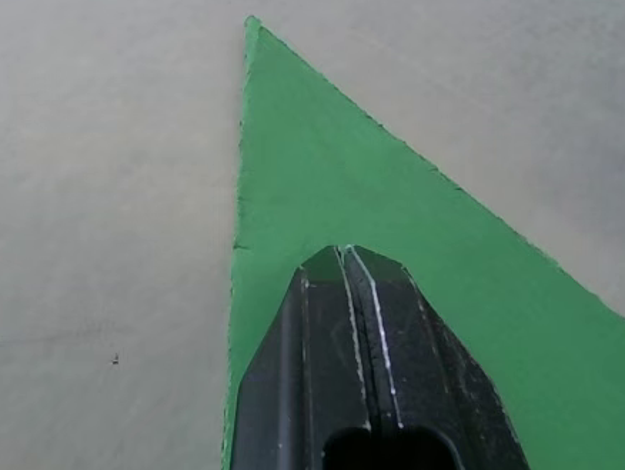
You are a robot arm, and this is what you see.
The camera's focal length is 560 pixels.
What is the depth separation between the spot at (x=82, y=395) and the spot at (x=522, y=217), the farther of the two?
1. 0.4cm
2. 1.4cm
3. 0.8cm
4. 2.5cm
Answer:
4
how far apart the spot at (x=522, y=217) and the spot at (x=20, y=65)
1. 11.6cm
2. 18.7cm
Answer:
1
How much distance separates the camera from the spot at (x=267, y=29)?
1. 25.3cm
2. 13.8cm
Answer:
2
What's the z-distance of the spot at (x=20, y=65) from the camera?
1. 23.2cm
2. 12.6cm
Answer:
2
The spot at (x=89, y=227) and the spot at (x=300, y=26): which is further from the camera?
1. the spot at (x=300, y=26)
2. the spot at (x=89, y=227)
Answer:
1
